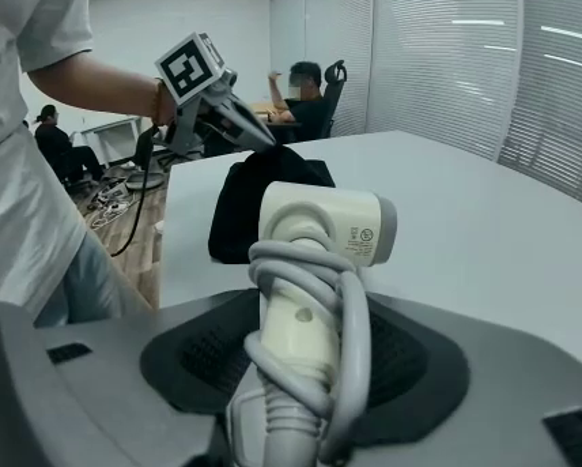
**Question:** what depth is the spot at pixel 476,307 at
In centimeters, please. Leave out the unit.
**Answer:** 18.3

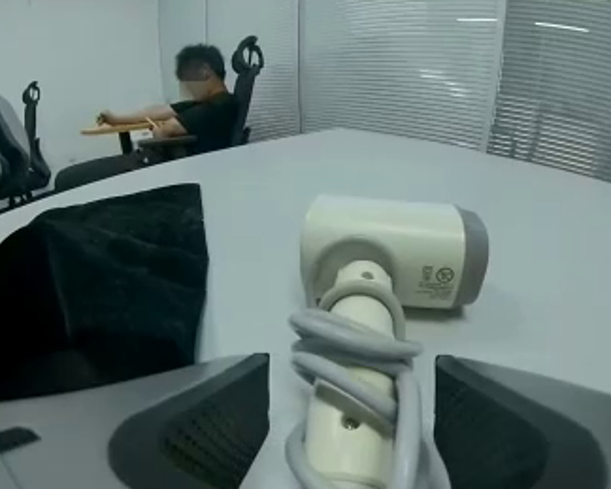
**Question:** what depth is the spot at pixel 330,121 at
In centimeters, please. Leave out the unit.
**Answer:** 141.8

